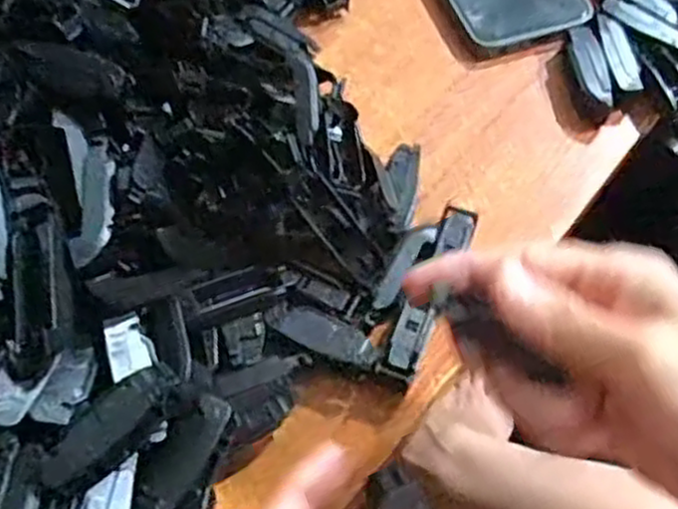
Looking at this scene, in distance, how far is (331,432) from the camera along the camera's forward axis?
1.030 ft

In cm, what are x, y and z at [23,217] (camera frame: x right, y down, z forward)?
(-11.0, -1.4, 28.2)

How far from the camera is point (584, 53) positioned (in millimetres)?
387

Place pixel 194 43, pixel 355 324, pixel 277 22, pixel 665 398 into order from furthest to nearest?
pixel 277 22
pixel 194 43
pixel 355 324
pixel 665 398

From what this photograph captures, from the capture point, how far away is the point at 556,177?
0.37 metres

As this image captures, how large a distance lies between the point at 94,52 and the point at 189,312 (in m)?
0.12

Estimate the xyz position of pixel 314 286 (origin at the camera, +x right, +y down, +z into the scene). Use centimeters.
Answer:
(-1.0, 1.3, 32.4)

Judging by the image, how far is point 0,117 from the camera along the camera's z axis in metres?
0.31

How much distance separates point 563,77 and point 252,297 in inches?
8.34

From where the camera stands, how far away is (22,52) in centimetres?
31.7

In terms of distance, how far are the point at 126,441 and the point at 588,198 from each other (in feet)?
0.77

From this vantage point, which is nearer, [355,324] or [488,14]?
[355,324]

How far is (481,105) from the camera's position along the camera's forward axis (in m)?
0.39

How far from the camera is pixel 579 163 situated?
1.220ft

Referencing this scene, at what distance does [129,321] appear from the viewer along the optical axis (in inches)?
11.52

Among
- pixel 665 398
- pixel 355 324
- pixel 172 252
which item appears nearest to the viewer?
pixel 665 398

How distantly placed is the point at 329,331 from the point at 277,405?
3.6cm

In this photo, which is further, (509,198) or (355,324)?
(509,198)

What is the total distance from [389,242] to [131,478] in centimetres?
13.6

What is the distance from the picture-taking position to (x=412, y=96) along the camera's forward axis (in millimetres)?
393

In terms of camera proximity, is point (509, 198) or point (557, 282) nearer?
point (557, 282)

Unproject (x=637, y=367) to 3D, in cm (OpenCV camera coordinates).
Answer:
(8.7, 3.3, 21.5)

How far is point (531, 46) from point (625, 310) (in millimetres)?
220
